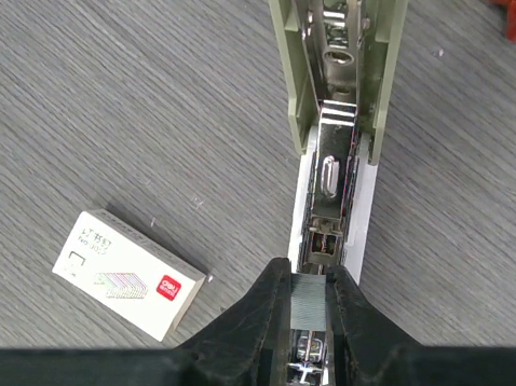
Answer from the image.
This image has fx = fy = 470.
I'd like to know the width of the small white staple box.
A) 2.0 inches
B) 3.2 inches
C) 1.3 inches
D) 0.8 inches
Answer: C)
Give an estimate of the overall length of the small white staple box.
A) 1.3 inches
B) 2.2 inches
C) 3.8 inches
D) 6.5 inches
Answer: B)
